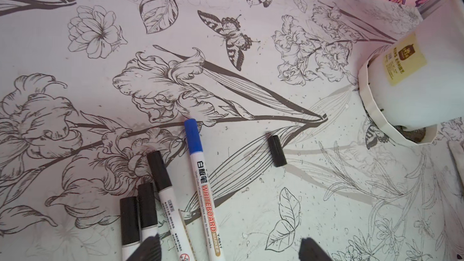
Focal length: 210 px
Along the direction of approach, how far does the loose black cap lie ahead of the tips?
=> 14.6 centimetres.
how far is the hand from the plant pot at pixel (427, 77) at the finger tips
=> 33.9 centimetres.
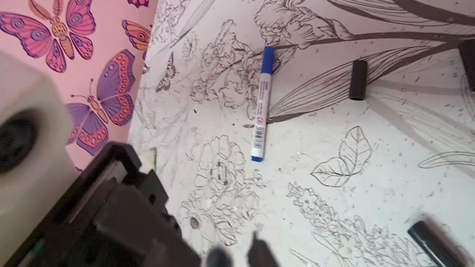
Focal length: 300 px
Along the direction of approach, how far does the blue-capped pen lie ahead of the tips?
=> 25.7 centimetres.
